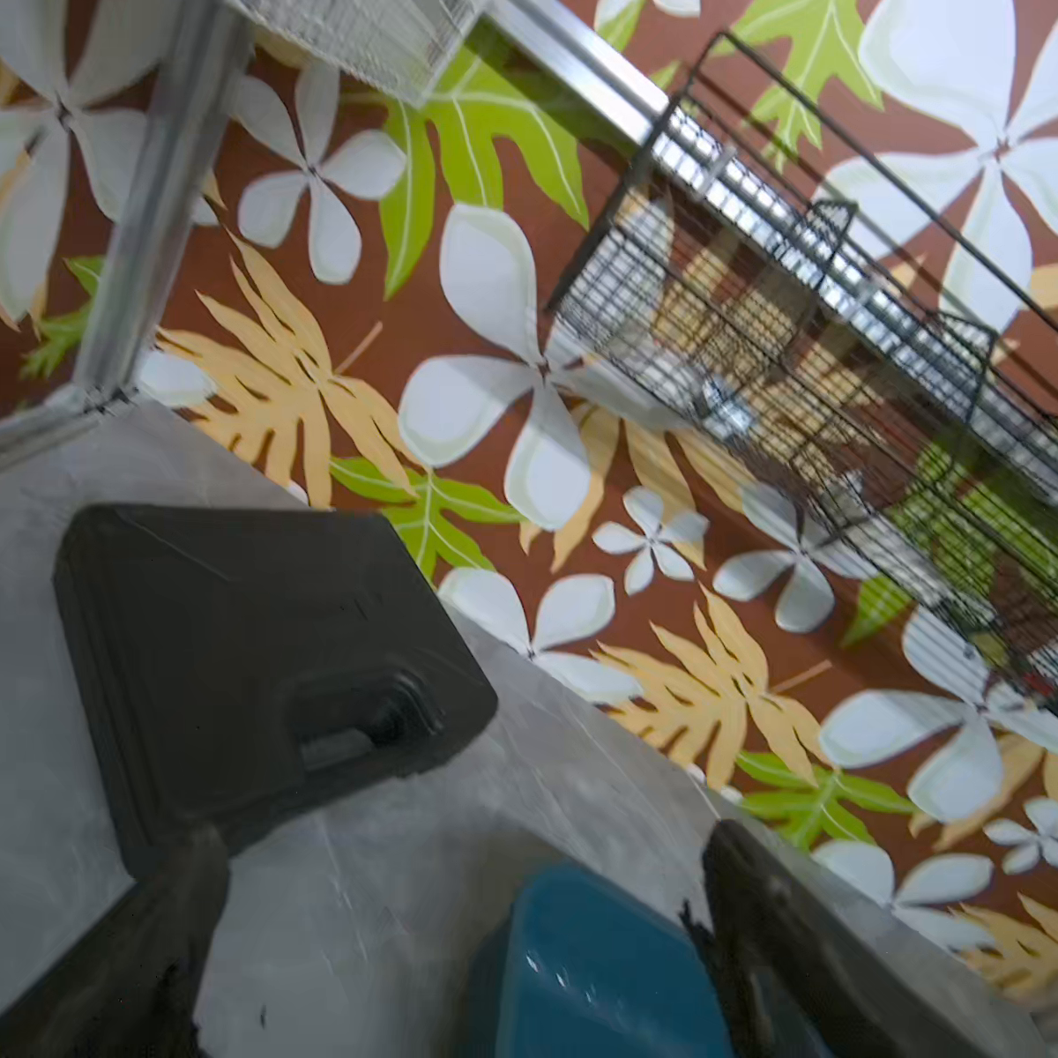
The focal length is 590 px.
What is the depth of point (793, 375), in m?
0.454
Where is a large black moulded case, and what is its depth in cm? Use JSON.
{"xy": [245, 660], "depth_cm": 31.5}
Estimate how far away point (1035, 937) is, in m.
0.659
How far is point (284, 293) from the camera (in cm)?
50.3
